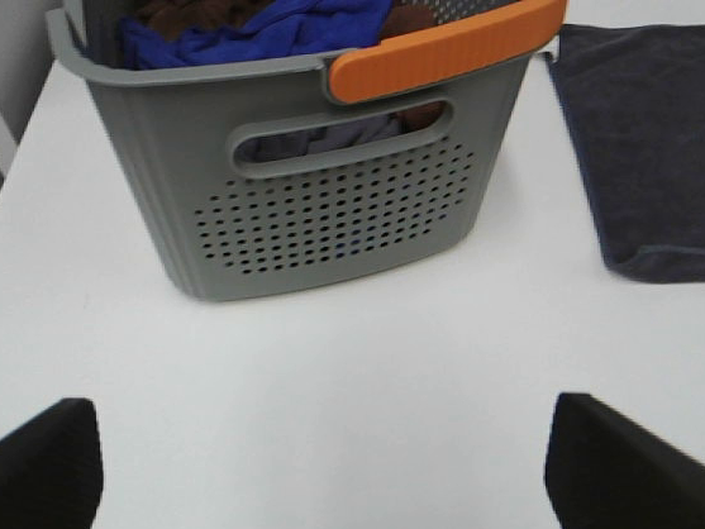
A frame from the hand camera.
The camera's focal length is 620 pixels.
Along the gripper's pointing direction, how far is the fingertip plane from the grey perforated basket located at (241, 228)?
25.0 centimeters

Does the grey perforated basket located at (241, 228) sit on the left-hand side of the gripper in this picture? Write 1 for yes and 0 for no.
1

